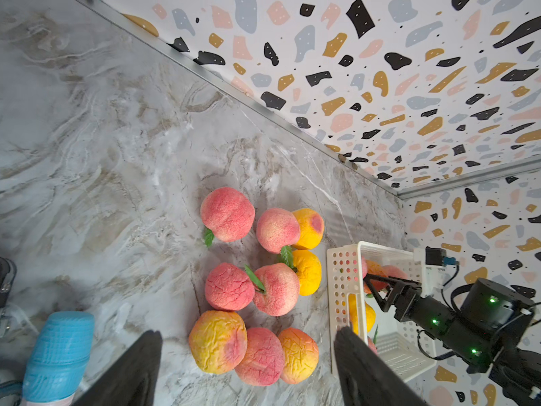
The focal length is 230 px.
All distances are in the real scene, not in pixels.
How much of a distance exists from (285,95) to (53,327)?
485mm

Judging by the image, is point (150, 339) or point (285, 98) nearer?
point (150, 339)

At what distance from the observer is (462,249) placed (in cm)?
76.6

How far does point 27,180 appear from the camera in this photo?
0.684 ft

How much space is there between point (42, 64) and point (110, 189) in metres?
0.15

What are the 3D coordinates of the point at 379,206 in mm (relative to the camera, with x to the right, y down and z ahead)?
(333, 14, 746)

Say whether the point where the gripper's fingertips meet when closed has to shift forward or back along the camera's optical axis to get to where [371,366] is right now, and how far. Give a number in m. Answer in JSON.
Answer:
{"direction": "back", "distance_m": 0.021}

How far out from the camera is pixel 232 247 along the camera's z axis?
35.8cm

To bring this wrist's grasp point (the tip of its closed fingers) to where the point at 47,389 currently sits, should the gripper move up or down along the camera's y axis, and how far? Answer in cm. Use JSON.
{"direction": "down", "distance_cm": 8.8}

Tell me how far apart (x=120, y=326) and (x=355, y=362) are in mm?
267

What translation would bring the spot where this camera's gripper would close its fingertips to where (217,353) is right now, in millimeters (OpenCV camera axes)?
(-51, 105, 154)

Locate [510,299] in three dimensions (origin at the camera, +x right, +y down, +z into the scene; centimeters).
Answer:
(34.8, 13.2, 36.6)

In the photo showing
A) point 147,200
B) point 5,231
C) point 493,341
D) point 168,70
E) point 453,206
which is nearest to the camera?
point 5,231

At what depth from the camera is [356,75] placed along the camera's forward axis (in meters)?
0.44

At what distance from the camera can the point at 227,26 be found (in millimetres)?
352

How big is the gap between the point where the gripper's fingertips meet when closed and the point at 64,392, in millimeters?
206

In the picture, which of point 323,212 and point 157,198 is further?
point 323,212

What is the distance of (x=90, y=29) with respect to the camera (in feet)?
0.91

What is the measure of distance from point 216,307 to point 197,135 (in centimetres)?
24.2

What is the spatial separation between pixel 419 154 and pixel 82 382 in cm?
82.0

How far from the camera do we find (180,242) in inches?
11.89

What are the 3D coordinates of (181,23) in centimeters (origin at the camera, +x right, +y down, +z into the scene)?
(-13.7, -25.5, 34.4)

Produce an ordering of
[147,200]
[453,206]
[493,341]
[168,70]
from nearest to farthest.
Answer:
[147,200] < [168,70] < [493,341] < [453,206]

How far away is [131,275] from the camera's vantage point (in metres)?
0.26

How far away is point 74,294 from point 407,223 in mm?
985

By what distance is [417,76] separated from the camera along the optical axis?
44.7 cm

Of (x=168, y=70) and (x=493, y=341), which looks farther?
(x=493, y=341)
